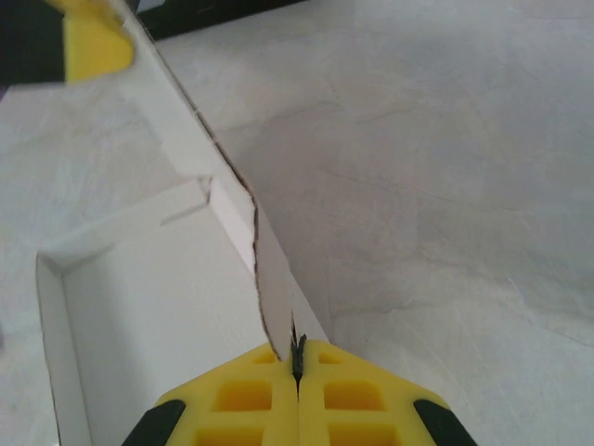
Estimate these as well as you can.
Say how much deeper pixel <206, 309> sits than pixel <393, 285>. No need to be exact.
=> The gap is 44 mm.
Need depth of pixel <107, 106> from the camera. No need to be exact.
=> 430 mm, roughly.
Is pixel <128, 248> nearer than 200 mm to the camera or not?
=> No
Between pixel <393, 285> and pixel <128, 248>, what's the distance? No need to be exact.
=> About 234 mm.
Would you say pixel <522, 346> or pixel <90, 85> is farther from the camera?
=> pixel <90, 85>
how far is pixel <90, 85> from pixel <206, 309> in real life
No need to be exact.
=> That's roughly 360 mm.
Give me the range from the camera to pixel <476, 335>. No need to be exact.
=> It's 205 mm away.
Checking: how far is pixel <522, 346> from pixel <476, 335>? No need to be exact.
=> Approximately 22 mm.
